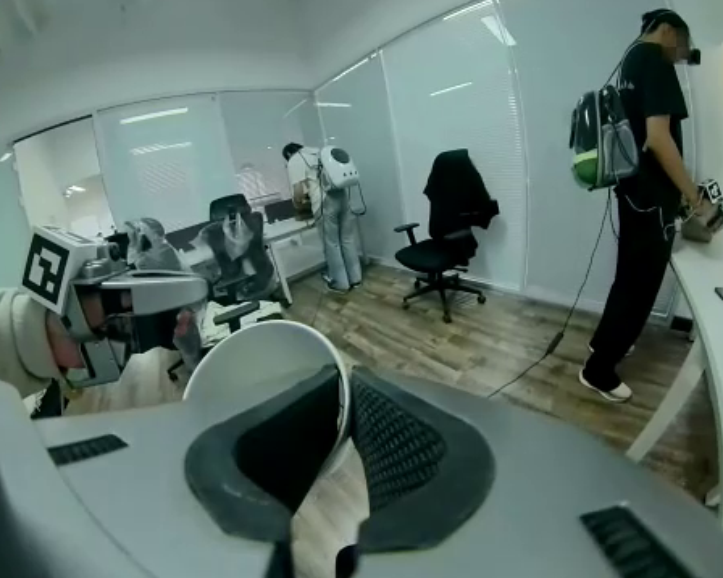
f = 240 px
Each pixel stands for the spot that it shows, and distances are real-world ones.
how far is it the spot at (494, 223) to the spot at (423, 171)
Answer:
79.2 cm
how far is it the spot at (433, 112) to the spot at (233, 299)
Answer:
218.4 cm
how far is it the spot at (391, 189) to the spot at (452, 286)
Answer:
118.4 cm
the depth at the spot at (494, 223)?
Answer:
182.7 cm
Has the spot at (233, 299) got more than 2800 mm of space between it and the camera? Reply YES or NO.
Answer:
NO
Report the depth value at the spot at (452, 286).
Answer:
203.3 cm
